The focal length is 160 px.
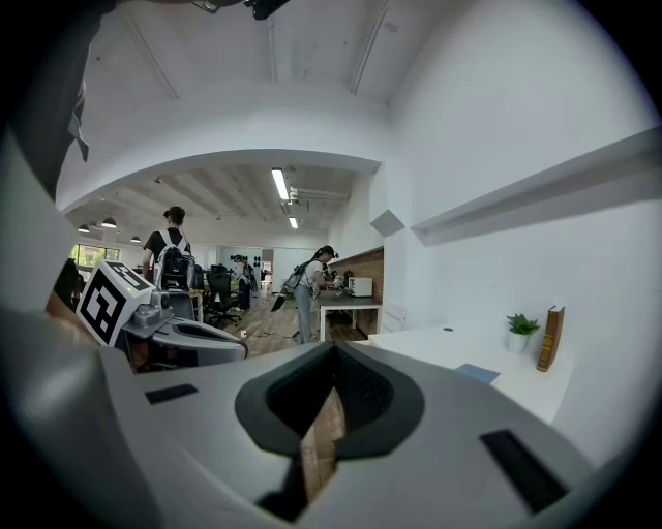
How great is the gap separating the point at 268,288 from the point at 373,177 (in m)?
4.123

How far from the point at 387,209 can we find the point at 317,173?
2.172m

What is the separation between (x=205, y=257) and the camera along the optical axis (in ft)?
14.264

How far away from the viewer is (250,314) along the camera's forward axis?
3272mm

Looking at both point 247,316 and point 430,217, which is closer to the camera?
point 430,217

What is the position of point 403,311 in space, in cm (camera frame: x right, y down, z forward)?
(52.8, 35.1, 110.3)

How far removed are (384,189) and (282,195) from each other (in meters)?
2.697

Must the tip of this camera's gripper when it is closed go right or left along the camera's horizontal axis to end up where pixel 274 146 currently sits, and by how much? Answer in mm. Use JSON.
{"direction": "left", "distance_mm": 497}

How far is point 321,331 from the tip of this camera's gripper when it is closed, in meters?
1.686

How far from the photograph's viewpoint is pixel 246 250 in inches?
175.87

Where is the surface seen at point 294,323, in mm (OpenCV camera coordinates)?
(-793, 1166, 2945)

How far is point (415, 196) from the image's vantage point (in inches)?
41.28

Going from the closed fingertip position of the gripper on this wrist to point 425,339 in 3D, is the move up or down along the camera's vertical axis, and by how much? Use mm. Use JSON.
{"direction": "down", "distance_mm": 333}

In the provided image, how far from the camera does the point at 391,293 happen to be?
4.372ft

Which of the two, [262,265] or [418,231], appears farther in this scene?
[262,265]

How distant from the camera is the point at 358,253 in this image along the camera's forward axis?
8.193 feet

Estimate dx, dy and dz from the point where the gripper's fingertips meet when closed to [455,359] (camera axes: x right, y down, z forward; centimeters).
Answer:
(49.4, 32.4, 37.1)

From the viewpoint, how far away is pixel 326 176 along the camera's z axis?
280.2 centimetres

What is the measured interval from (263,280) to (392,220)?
4.196 metres

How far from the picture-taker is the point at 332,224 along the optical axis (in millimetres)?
4797

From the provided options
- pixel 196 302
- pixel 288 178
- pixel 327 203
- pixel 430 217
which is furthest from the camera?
pixel 327 203

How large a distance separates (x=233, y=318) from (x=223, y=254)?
8.317ft

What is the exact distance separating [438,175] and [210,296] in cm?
337.4

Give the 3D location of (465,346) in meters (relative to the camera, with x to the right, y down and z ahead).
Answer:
(0.623, 0.386, 0.559)

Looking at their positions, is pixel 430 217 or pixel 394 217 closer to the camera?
pixel 430 217

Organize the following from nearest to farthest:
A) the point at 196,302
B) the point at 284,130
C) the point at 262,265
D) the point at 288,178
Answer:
the point at 284,130, the point at 196,302, the point at 288,178, the point at 262,265

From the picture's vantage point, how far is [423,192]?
956 mm
